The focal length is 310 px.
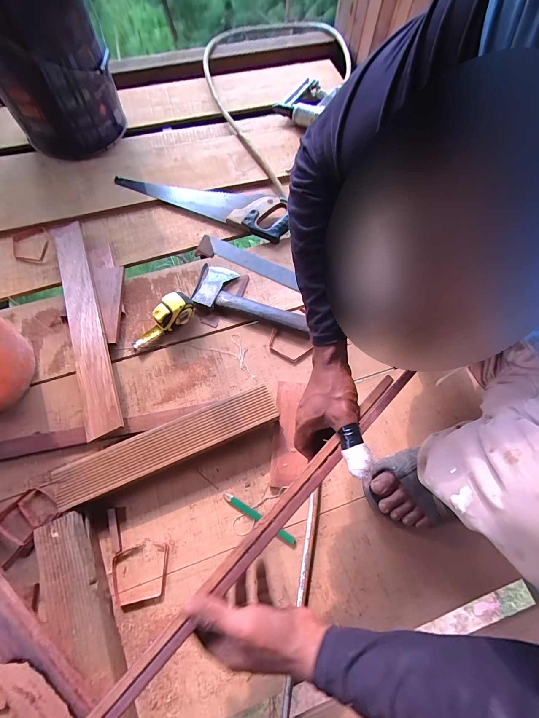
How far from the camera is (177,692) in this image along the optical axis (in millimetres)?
437

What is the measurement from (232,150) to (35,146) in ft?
1.778

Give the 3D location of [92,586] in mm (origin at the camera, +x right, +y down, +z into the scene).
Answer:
(-259, 333, 452)

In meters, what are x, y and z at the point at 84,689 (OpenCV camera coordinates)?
(-0.237, 0.423, 0.395)

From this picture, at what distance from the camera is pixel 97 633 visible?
432 mm

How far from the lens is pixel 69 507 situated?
486mm

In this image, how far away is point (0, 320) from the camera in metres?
0.530

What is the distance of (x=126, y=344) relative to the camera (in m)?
0.638

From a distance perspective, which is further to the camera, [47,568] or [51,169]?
[51,169]

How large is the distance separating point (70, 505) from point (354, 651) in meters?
0.441

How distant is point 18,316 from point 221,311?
1.447ft

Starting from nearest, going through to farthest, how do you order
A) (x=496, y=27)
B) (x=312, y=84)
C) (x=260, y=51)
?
(x=496, y=27), (x=312, y=84), (x=260, y=51)

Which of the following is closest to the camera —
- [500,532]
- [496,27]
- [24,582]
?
[496,27]

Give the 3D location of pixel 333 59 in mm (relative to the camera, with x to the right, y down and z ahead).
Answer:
(237, -1105, 1140)

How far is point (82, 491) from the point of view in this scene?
49.2 cm

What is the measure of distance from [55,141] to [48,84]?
0.179 metres

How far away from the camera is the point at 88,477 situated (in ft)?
1.638

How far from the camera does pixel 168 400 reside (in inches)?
23.54

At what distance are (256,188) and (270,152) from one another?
0.150 meters

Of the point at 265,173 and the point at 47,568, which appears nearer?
the point at 47,568

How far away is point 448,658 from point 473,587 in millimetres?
308

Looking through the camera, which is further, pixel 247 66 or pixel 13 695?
pixel 247 66

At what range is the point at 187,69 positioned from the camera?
1012 millimetres
